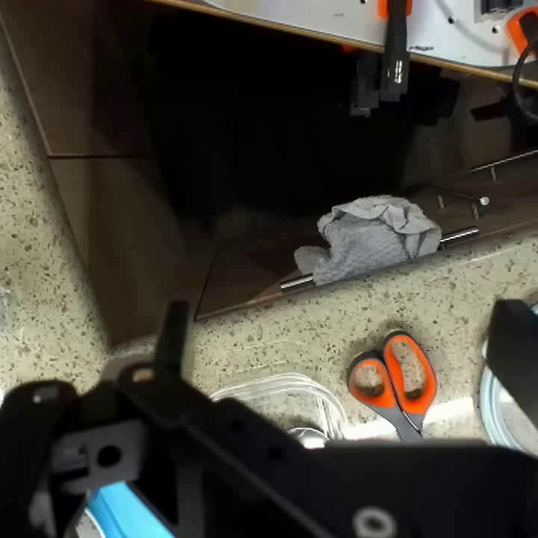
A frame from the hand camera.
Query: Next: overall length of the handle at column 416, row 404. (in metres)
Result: 0.075 metres
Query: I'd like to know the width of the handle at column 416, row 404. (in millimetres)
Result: 35 millimetres
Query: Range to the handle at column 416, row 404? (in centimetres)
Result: 46.5 centimetres
